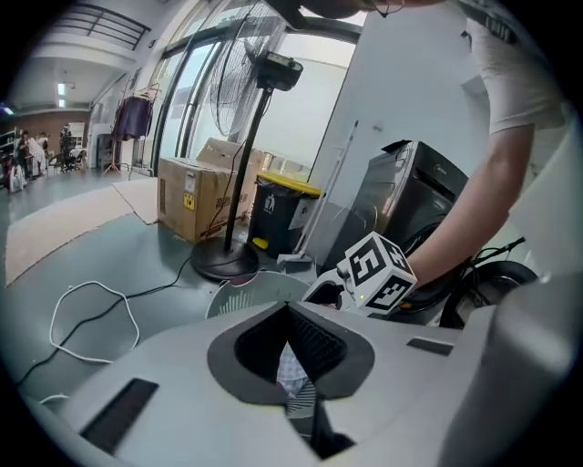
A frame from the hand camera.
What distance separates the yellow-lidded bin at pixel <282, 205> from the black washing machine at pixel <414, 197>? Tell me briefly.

Estimated: 62.0 centimeters.

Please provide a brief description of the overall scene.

The photograph shows a spacious indoor area with a grey floor, large windows and various items standing along the wall, viewed past a pale gripper in the foreground. On the right, a person in a short-sleeved top is reaching down beside a white device bearing black-and-white square markers. Clothing hangs on a rack farther back, and other people are visible in the distance on the left.

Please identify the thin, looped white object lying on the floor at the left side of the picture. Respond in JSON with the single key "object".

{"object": "white cable"}

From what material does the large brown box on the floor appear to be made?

The large brown box appears to be made of cardboard.

